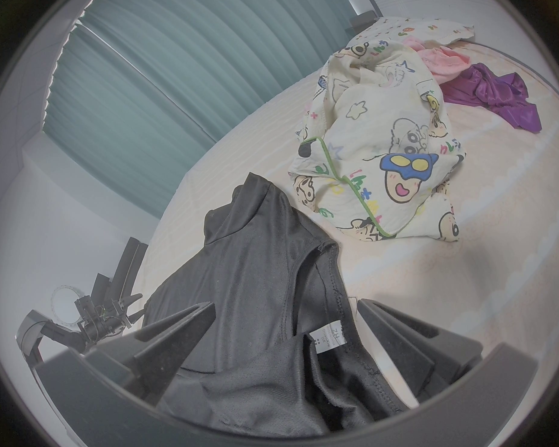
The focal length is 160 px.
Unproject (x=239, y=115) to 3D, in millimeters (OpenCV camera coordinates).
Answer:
(-368, -981, 1227)

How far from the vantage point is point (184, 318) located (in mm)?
64

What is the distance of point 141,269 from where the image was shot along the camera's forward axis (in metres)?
0.680

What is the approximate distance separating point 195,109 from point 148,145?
0.725m

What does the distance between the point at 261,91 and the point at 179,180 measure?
1387 millimetres

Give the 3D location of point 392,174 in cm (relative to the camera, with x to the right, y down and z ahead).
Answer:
(8.3, -3.6, 9.7)

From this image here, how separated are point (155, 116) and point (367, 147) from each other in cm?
187.5

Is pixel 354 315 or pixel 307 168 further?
pixel 307 168

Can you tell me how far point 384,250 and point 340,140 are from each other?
4.20 inches

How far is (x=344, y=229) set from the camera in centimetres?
14.4

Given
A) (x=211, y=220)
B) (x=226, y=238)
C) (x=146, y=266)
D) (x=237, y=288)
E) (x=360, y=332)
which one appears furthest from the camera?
(x=146, y=266)

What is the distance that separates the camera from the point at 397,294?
0.319 feet

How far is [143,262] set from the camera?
0.710m

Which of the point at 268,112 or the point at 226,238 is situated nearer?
the point at 226,238

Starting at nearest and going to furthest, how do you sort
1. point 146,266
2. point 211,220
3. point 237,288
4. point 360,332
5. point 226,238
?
1. point 360,332
2. point 237,288
3. point 226,238
4. point 211,220
5. point 146,266

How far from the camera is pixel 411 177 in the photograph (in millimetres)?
91

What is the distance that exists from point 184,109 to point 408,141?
171.1cm

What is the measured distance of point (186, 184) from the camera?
89.7cm

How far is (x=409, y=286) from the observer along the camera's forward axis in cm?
9.4

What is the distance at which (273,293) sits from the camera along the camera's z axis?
0.521 ft

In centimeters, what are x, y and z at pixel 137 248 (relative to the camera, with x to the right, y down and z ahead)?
(-196.4, 34.4, 169.4)

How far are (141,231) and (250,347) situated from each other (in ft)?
8.895

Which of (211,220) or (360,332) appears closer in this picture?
(360,332)
